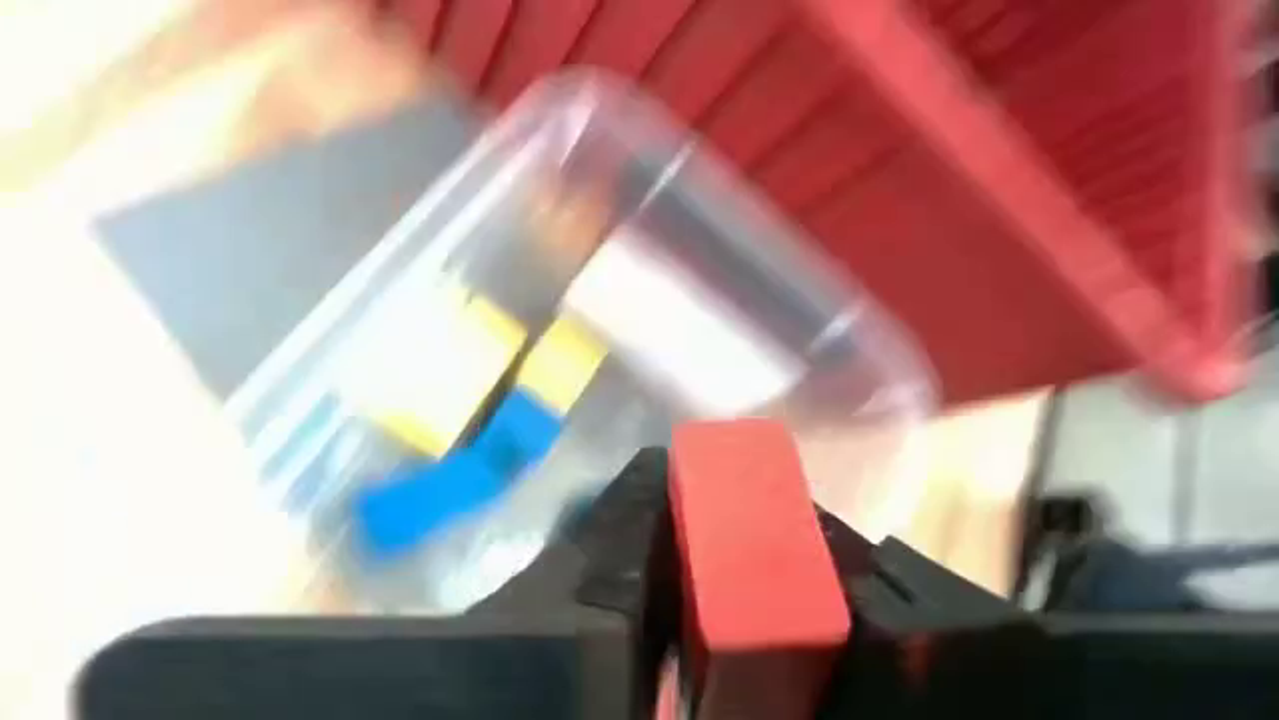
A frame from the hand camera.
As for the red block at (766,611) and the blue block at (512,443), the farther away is the blue block.
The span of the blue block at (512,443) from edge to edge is 29 mm.
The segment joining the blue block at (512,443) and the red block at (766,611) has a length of 252 mm.
